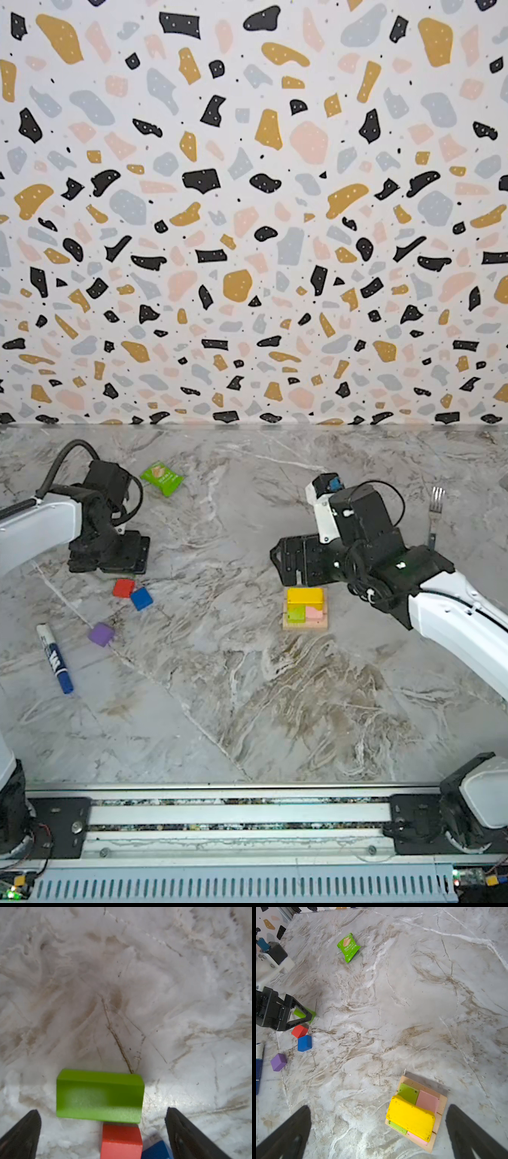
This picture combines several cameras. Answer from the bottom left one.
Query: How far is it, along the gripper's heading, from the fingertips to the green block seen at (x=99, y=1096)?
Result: The green block seen at (x=99, y=1096): 0.5 inches.
